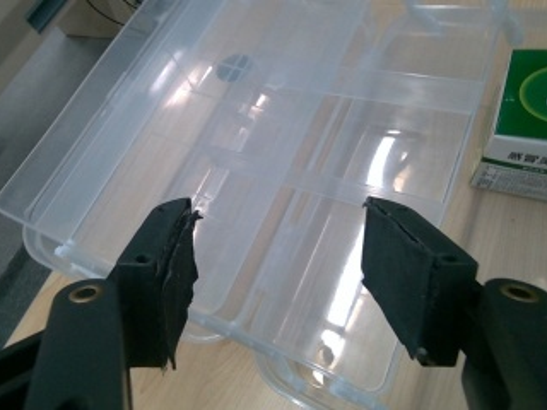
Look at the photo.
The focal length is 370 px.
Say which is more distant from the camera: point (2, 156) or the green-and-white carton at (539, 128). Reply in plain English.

Checking point (2, 156) against the green-and-white carton at (539, 128), the farther from the camera turns out to be point (2, 156).

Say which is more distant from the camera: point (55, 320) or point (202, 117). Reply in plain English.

Checking point (55, 320) against point (202, 117), the farther from the camera turns out to be point (202, 117).

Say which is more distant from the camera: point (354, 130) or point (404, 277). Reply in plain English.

Checking point (354, 130) against point (404, 277), the farther from the camera turns out to be point (354, 130).

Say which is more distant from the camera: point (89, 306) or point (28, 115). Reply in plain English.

Checking point (89, 306) against point (28, 115), the farther from the camera turns out to be point (28, 115).

